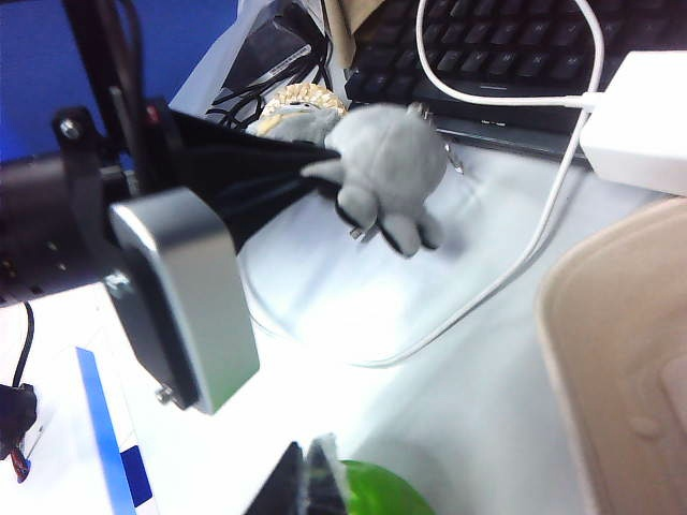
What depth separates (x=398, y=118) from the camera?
0.771 ft

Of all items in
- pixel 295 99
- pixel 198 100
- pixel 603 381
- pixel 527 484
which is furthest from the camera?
pixel 198 100

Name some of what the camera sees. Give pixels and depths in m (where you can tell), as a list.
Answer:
- white cable (503, 280)
- keyboard (515, 44): 0.267 m

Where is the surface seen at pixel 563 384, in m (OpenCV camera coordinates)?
(0.068, 0.041, 0.157)

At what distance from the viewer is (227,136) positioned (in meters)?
0.226

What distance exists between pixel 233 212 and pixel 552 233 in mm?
159

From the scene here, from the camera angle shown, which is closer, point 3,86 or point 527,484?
point 527,484

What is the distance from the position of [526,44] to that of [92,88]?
0.211 meters

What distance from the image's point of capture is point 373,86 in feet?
1.099

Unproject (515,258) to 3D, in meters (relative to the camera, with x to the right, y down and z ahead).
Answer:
(0.087, 0.001, 0.257)

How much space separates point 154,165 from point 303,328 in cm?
16.6

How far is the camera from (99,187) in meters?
0.176

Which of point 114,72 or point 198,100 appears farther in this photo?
point 198,100

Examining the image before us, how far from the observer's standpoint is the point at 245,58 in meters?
0.466

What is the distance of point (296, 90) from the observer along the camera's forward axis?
1.188ft

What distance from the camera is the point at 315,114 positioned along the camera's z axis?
33.2cm

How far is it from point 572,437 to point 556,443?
0.073 m

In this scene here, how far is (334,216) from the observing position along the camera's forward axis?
35.4cm
